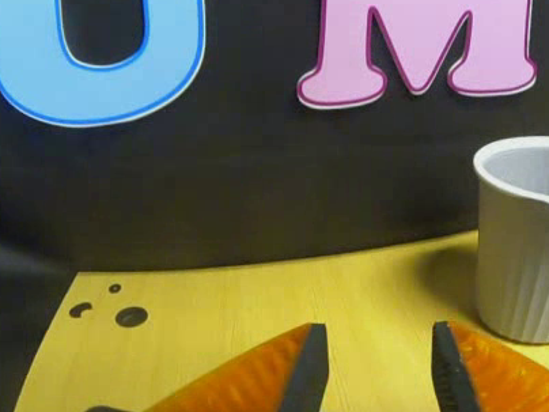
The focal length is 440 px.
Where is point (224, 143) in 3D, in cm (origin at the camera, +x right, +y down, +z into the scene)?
(-5.8, -7.9, 49.5)

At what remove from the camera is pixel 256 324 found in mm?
547

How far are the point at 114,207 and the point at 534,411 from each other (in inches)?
20.75

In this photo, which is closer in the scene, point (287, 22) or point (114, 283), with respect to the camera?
point (287, 22)

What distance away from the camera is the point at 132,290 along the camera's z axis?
0.604m

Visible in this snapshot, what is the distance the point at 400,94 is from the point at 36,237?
1.720ft

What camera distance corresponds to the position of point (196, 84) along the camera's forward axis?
44.1cm

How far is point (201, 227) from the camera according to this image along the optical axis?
572 mm

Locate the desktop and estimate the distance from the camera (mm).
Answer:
[262,316], 559 mm

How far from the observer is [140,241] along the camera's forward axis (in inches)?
22.57

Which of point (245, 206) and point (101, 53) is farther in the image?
point (245, 206)

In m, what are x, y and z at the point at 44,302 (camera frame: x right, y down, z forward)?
(-0.359, 0.179, 0.593)

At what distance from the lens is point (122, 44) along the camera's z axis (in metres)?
0.403

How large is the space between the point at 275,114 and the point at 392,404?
38.3 cm

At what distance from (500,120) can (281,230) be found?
1.123 ft

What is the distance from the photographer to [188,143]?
48.8cm

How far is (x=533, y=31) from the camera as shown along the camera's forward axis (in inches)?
16.60
